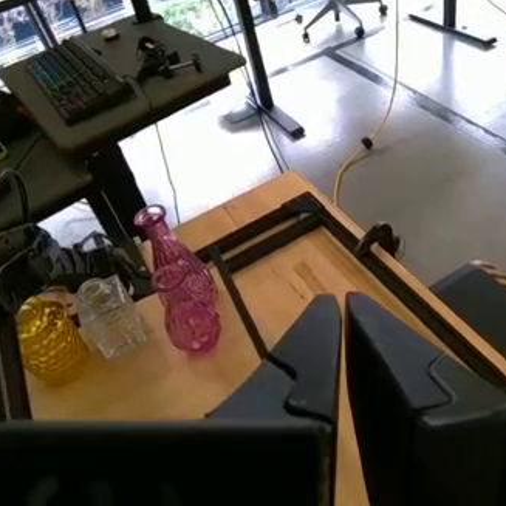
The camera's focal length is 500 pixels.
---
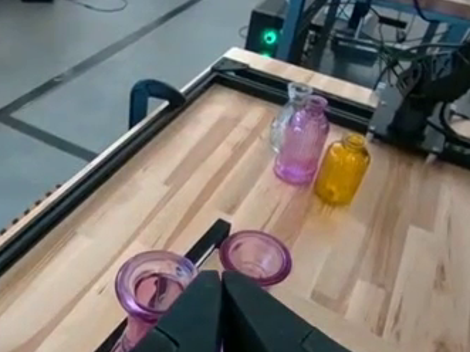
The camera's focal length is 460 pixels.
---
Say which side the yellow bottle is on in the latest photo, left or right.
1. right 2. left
1
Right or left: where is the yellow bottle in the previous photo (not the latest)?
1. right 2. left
2
